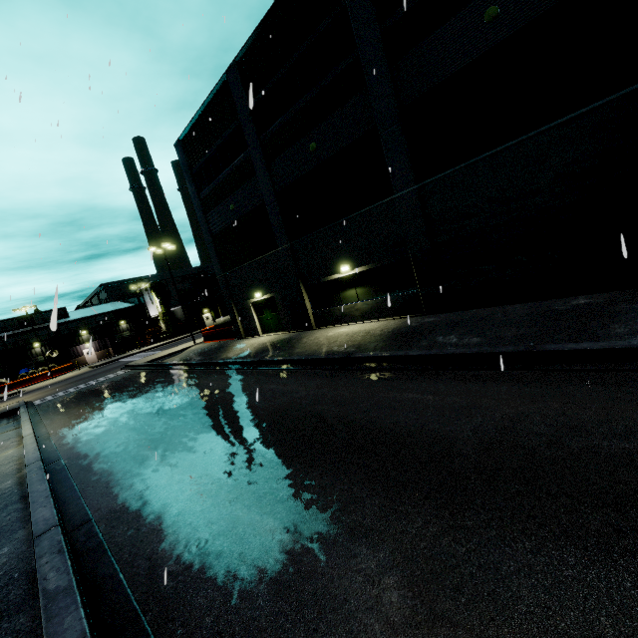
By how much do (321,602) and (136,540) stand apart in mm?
3167

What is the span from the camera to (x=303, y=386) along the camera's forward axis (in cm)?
931

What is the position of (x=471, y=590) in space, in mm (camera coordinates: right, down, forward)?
(1271, 2272, 2668)

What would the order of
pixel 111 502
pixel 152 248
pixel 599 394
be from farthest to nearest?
pixel 152 248, pixel 111 502, pixel 599 394

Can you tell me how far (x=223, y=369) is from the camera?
1527cm

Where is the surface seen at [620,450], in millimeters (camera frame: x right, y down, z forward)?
(3466, 1507, 3666)

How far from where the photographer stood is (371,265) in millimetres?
15000

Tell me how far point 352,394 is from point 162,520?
4.41 metres

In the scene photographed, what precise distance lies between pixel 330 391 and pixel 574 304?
7.43 m

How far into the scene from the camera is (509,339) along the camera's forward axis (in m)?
8.52

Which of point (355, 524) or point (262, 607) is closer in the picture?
point (262, 607)

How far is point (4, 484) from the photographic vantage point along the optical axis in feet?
29.2

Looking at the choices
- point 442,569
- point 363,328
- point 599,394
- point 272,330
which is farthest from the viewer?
point 272,330

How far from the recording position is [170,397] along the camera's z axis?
1283 cm

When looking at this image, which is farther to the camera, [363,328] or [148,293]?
[148,293]

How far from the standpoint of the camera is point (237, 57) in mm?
16750

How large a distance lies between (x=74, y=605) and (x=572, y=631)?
179 inches

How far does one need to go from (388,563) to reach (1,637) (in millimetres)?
4736

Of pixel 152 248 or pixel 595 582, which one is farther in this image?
pixel 152 248

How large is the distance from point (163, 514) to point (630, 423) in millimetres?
6683

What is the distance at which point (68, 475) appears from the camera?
7602mm

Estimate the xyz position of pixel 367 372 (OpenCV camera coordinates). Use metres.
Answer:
(1.35, 1.49, 8.90)

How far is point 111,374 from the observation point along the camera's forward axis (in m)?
28.4
